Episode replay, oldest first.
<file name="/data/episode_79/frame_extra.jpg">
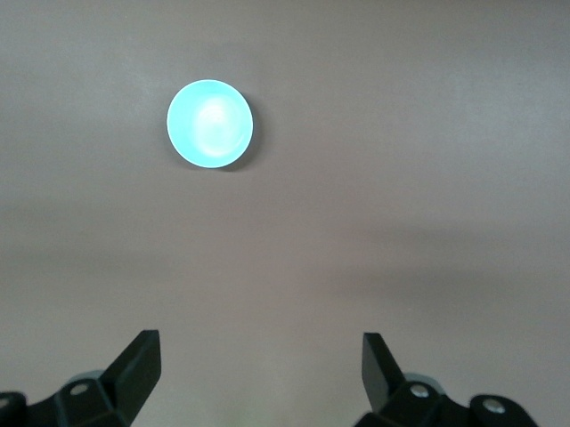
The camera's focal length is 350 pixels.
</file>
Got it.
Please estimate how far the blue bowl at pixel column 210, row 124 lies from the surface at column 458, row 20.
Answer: About 384 mm.
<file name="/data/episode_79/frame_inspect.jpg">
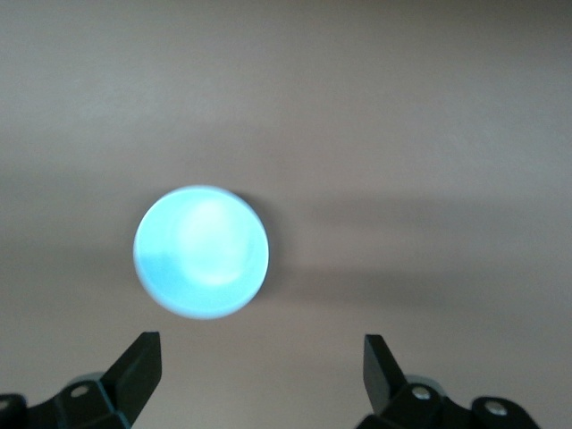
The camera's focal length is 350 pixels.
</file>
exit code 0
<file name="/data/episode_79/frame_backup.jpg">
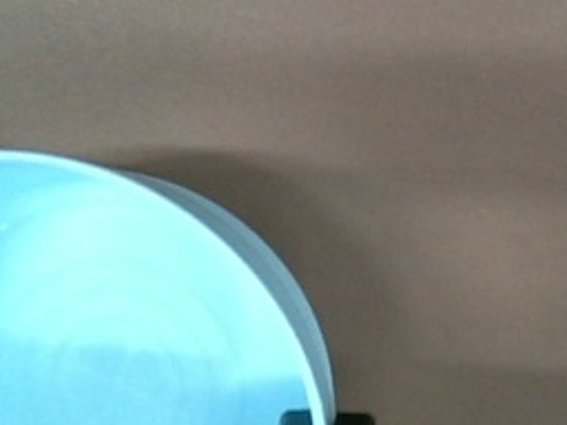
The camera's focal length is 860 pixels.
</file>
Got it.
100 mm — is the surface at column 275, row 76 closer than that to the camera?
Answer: no
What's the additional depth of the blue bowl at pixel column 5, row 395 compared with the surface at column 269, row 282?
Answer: 46 mm more distance.
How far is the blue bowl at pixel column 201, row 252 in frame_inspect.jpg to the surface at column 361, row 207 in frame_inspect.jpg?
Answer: About 164 mm apart.
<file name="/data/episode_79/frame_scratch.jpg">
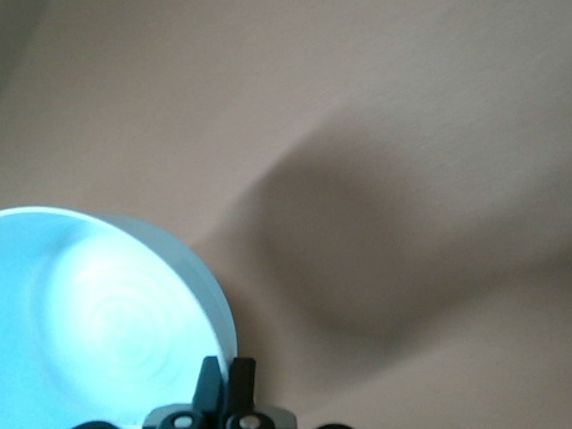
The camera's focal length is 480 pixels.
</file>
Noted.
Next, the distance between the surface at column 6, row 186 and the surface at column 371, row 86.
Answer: Best guess: 304 mm.
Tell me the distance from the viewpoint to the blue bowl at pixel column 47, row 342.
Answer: Somewhere near 194 mm.
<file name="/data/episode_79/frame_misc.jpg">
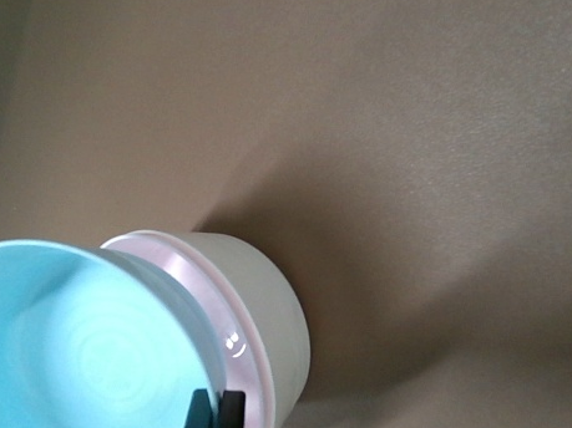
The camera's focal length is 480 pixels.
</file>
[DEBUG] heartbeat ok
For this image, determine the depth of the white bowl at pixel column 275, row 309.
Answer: Estimated at 192 mm.
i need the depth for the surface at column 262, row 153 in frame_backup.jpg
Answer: 181 mm from the camera.
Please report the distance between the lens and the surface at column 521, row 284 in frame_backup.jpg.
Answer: I'd estimate 181 mm.
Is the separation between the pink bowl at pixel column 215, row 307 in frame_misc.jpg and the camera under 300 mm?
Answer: yes
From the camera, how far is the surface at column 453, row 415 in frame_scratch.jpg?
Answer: I'd say 238 mm.
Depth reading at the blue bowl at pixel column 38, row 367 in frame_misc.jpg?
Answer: Roughly 187 mm from the viewpoint.
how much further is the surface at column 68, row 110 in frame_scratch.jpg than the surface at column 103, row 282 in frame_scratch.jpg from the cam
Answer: Roughly 132 mm farther from the camera.
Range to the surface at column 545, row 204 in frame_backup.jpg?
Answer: Roughly 176 mm.
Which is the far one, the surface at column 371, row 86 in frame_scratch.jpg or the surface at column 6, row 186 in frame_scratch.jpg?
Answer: Looks like the surface at column 6, row 186 in frame_scratch.jpg.
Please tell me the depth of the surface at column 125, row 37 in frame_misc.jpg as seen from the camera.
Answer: Depth: 256 mm.
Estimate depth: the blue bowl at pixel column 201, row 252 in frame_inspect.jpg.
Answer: Estimated at 341 mm.
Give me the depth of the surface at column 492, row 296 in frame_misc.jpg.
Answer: Looks like 170 mm.
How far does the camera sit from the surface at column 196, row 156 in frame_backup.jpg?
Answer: Roughly 184 mm.
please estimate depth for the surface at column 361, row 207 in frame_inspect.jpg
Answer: 344 mm from the camera.
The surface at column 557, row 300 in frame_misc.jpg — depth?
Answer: Approximately 159 mm.
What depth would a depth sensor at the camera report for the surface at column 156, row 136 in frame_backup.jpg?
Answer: About 184 mm from the camera.
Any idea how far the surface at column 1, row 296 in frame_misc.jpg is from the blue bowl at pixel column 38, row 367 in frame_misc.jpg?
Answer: Around 36 mm.
